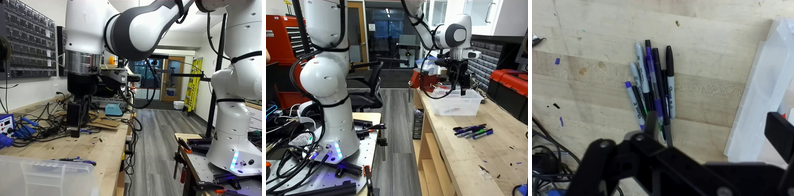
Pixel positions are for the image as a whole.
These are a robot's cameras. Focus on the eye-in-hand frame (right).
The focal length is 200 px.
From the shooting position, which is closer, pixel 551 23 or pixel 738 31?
pixel 738 31

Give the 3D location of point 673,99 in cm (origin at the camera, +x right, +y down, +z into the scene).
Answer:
(2.0, 0.3, 35.7)

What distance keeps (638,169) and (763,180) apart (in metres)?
0.07

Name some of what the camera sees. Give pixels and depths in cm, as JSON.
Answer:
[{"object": "storage box", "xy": [745, 109], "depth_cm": 34.7}]

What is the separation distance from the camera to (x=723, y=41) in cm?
31.0

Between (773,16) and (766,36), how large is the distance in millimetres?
29

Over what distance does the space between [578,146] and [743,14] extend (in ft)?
1.39

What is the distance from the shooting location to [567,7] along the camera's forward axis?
332mm

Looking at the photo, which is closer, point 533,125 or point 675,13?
point 675,13

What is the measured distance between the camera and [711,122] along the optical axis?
37.6 cm

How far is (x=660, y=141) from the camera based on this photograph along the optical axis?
0.41 meters

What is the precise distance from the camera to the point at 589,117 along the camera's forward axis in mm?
422

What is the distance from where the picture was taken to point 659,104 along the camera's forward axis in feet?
1.14

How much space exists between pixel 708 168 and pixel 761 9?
0.28 m

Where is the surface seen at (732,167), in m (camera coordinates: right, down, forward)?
(0.033, 0.033, 0.092)

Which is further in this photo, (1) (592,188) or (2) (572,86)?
(2) (572,86)

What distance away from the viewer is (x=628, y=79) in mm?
368

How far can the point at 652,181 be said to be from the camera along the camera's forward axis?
3.90 inches
